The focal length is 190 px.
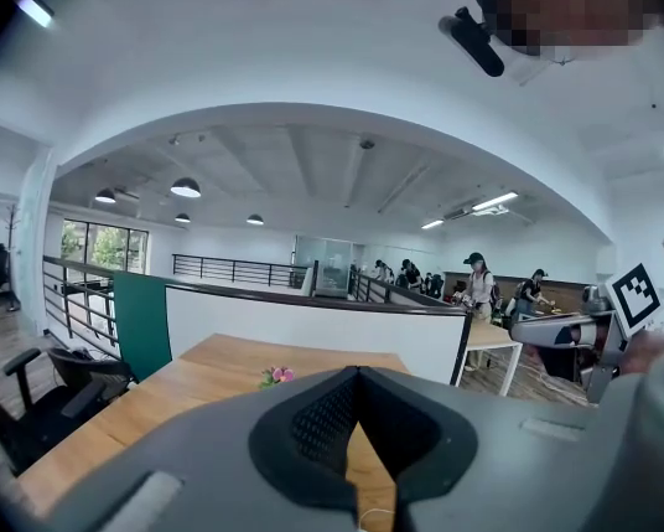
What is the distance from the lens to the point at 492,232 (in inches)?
158.18

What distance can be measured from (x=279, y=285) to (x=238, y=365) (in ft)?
17.156

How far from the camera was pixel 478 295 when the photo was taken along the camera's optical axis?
6.237 ft

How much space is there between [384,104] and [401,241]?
5218mm

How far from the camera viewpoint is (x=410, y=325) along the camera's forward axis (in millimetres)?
908

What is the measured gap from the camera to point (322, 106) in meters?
0.942

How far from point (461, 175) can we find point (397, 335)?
157.03 inches

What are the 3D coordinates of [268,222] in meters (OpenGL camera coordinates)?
(-1.993, 1.354, -5.714)

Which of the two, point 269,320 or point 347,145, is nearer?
point 269,320

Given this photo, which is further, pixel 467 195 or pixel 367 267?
pixel 367 267

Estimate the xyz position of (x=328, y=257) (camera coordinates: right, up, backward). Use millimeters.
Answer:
(-99, 276, -5872)

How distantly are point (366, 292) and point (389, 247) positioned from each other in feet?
8.026

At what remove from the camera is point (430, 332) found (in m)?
0.911

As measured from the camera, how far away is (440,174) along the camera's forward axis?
3.386m

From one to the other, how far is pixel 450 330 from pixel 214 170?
18.347 feet

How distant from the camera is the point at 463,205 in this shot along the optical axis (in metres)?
4.068

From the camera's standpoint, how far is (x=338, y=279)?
5.873m

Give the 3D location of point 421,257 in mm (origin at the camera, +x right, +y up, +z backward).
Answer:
(2963, 315, -5747)

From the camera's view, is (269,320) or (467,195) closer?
(269,320)

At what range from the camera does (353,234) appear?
5.770 m

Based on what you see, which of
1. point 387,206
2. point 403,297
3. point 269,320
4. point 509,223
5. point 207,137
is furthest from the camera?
point 387,206

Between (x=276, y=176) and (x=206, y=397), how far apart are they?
517.8cm

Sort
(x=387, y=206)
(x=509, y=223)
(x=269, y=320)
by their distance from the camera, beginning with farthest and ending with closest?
1. (x=387, y=206)
2. (x=509, y=223)
3. (x=269, y=320)
